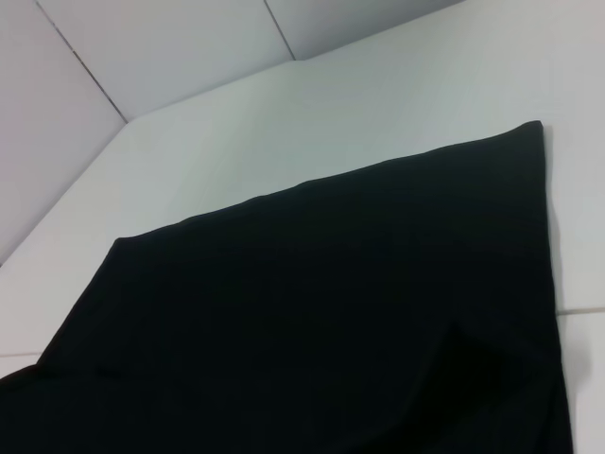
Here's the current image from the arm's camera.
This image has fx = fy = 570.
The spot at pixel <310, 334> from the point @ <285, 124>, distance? 403 millimetres
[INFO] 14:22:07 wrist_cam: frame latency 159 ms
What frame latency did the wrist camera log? 159 ms
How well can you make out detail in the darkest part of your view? Hardly at all, because the darkest area is almost solid black.
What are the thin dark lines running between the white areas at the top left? Seams between white panels
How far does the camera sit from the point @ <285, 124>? 779 millimetres
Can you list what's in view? A large black object and white panelled surfaces with thin seams
